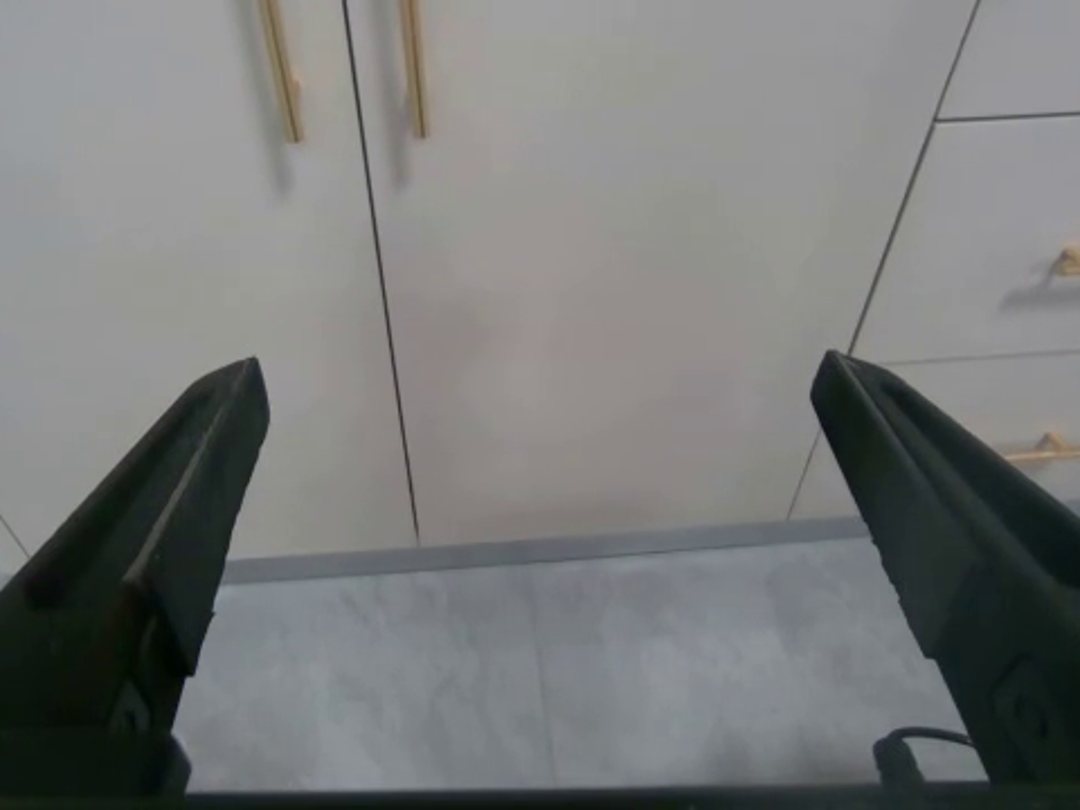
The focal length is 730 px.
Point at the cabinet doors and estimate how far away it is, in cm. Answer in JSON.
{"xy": [628, 271], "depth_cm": 59.4}
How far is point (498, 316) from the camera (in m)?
0.61
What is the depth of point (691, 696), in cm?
81.3
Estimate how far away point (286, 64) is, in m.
0.45
